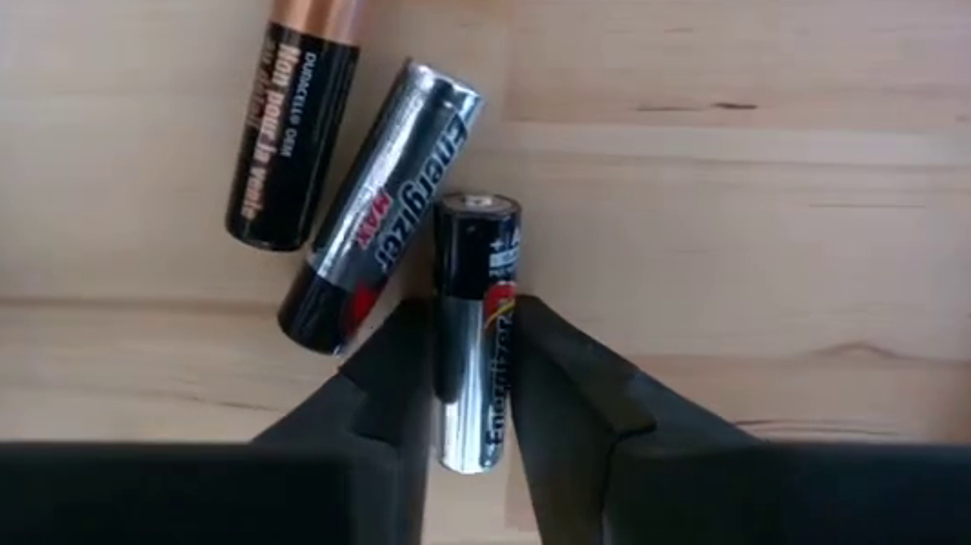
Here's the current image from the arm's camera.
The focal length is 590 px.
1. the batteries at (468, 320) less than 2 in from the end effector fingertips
Yes
